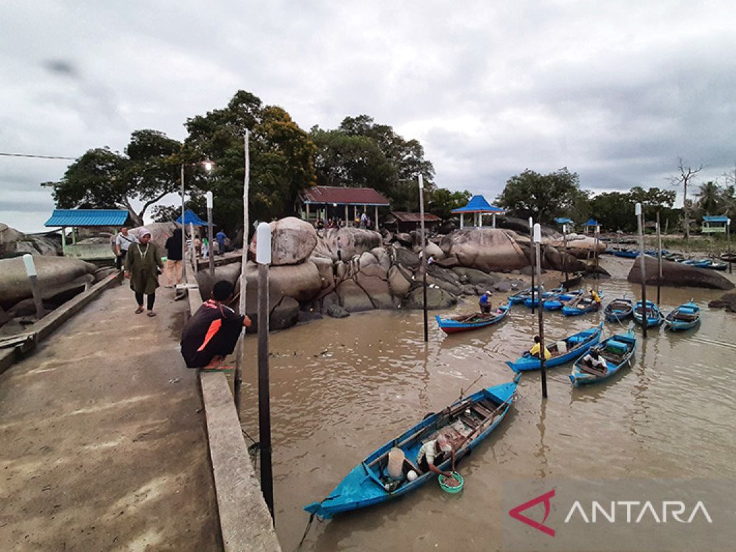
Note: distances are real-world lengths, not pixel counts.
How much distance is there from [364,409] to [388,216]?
31.6m

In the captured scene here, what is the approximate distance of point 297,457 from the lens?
8.77 m

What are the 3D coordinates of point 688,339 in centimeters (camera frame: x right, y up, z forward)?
(1478, -294, 1657)

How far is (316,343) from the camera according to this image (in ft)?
55.1

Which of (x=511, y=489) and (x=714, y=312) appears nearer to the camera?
(x=511, y=489)

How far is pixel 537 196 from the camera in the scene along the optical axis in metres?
52.9

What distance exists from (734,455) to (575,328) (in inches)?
434

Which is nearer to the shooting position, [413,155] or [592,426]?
[592,426]

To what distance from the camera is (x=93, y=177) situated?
105 ft

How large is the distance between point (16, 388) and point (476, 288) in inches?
1030

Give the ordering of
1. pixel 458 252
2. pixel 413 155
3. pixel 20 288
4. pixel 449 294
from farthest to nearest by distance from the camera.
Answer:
pixel 413 155, pixel 458 252, pixel 449 294, pixel 20 288

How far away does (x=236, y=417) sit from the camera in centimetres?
488

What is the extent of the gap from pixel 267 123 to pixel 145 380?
2536 cm

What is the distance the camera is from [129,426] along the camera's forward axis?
5.18 m

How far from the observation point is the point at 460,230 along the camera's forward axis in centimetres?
3685

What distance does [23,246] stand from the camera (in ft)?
75.3

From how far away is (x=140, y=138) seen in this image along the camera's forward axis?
33.1 meters

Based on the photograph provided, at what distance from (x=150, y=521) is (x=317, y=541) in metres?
3.87

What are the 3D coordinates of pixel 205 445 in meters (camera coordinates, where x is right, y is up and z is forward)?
(-2.04, -2.12, 4.65)

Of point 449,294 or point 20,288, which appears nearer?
point 20,288

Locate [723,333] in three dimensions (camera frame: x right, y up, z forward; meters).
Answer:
(17.20, -2.78, 17.38)

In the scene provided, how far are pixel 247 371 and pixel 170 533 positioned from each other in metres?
10.7

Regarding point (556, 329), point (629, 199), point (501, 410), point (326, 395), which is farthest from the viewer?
point (629, 199)
